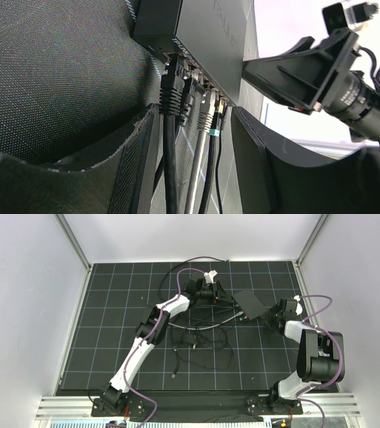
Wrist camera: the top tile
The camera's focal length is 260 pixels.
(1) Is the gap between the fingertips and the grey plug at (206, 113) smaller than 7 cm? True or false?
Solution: true
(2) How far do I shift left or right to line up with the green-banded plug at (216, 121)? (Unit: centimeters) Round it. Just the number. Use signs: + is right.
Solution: +2
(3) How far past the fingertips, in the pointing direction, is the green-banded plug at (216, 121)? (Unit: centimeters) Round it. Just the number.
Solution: 3
